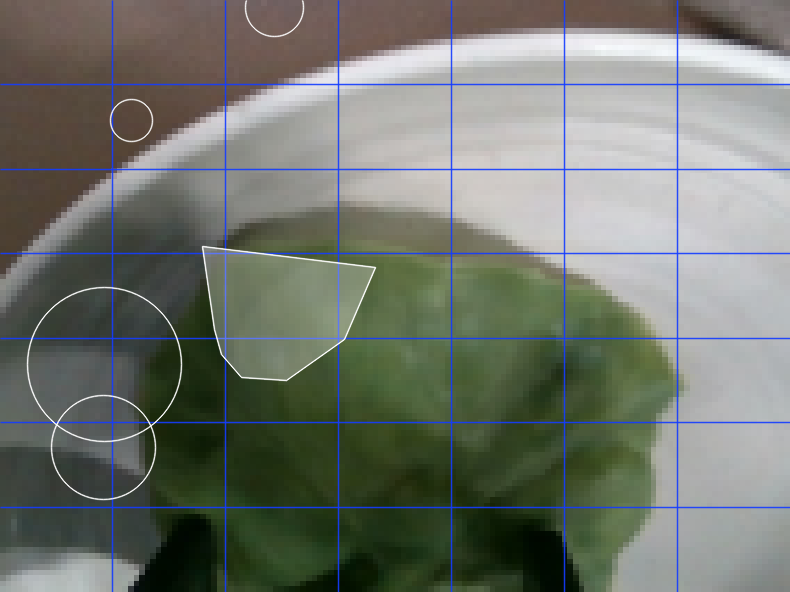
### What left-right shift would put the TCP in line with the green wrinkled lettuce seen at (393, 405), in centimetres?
Probably 0.7 cm right.

